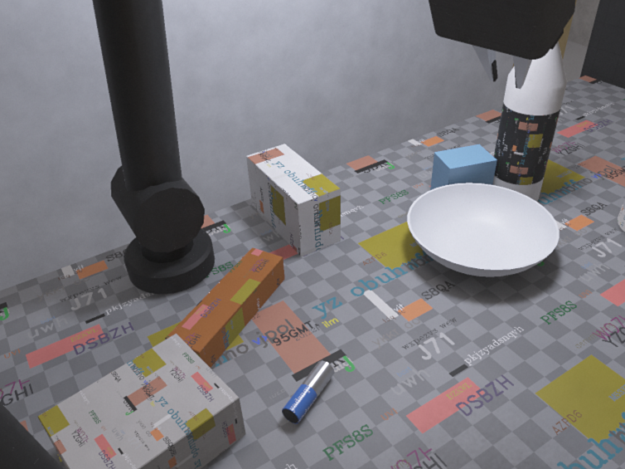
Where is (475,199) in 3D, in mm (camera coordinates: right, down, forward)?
(237, -51, 822)

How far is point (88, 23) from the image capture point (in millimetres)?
836

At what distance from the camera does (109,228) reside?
1025mm

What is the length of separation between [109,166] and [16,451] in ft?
2.611

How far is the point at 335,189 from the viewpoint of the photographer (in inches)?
29.34

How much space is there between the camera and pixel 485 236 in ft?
2.595

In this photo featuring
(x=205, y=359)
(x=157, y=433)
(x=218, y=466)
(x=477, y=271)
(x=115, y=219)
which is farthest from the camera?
(x=115, y=219)

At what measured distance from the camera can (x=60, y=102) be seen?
2.852 feet

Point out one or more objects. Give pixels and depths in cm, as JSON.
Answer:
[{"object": "block", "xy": [462, 167], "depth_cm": 81.7}, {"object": "bowl", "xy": [482, 229], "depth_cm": 80.3}, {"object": "box", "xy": [147, 420], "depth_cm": 50.6}]

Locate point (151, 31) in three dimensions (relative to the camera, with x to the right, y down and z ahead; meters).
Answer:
(-0.162, -0.203, 0.566)

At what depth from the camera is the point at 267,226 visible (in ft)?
2.742

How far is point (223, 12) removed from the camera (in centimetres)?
94.1

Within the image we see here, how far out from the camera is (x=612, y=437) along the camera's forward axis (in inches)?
21.31

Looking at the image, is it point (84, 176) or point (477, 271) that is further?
point (84, 176)

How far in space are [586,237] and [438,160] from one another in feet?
0.757

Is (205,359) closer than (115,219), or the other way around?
(205,359)

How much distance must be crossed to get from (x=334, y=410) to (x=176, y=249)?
27.8cm

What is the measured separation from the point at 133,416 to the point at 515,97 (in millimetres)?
612
